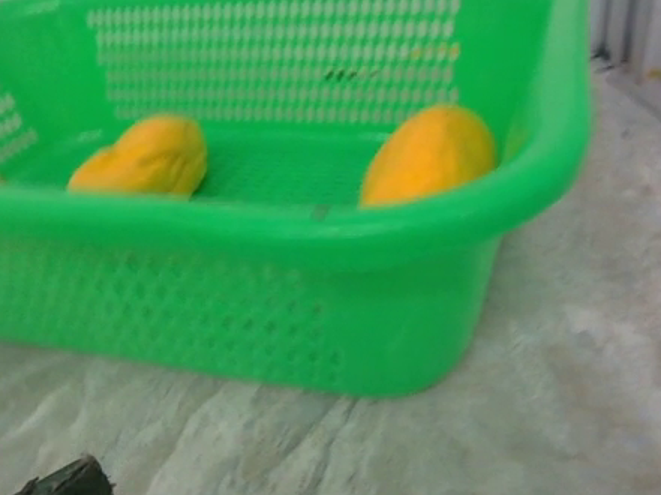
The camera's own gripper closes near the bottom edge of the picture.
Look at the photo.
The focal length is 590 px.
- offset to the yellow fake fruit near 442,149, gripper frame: 2 centimetres to the right, 1 centimetre up, 17 centimetres forward
